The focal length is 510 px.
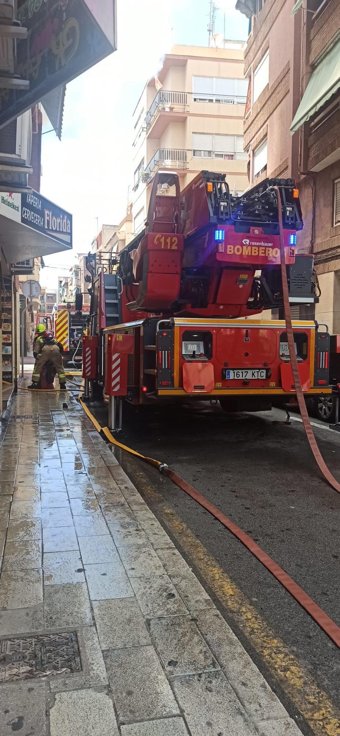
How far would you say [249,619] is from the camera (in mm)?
2836

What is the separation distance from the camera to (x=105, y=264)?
11.0m

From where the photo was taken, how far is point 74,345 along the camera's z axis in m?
24.1

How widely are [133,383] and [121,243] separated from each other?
141 feet

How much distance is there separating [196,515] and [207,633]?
1.87 metres

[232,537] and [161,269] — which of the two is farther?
[161,269]

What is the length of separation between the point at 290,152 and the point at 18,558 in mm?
16005

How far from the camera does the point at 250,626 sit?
9.06 ft

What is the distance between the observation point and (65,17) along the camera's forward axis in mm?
3438

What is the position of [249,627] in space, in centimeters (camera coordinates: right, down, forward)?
(43, 139, 275)

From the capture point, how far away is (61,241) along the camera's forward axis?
32.4 feet

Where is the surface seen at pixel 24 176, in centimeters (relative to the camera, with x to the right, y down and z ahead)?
(-172, -226, 605)

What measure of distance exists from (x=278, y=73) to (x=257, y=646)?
19080 millimetres

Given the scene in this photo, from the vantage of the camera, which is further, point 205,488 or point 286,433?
point 286,433

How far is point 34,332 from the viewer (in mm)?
55344

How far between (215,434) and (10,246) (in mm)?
5886

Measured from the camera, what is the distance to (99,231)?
227 feet

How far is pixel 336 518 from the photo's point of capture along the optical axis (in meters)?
4.40

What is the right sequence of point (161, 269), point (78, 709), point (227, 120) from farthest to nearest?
point (227, 120), point (161, 269), point (78, 709)

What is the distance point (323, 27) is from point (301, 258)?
10.8m

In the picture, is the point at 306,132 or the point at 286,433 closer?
the point at 286,433

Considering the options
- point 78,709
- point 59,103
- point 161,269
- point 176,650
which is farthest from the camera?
point 161,269

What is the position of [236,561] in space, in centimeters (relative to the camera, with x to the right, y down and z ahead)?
(46, 134, 356)
